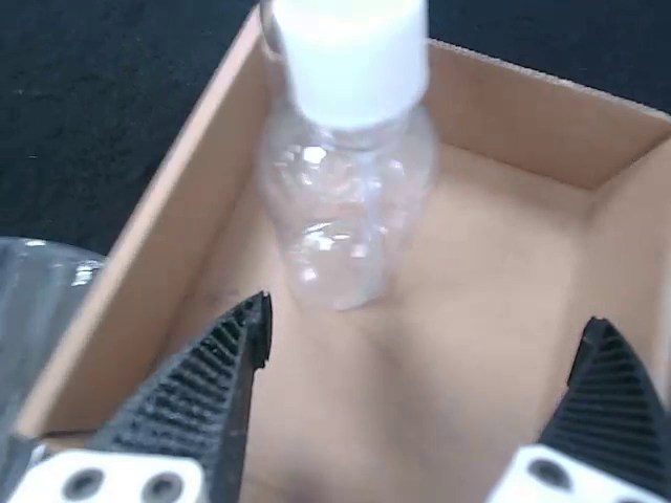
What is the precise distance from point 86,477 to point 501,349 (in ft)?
0.464

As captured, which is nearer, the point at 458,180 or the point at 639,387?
the point at 639,387

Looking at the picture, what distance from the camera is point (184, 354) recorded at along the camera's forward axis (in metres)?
0.103

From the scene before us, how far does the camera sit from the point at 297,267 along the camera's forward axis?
0.576 feet

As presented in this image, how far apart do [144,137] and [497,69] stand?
0.466 feet

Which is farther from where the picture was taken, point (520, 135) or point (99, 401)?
point (520, 135)

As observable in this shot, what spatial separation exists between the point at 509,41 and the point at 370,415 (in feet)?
0.569

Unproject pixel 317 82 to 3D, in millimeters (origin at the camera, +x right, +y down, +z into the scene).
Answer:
(-2, -29, 84)

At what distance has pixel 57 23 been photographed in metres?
0.222

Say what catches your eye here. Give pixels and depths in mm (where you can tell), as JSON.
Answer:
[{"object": "box", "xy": [525, 114], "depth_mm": 170}, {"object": "capped bottle", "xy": [350, 199]}]

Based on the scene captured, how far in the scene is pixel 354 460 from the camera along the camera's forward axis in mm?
163

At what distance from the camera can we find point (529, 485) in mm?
71

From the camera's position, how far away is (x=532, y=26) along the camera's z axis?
219 millimetres

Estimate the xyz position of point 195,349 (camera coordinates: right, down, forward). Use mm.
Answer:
(-29, 23, 105)

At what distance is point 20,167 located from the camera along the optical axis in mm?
199

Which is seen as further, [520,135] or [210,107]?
[520,135]

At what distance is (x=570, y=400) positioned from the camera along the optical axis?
90mm

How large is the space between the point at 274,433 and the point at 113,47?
0.181m
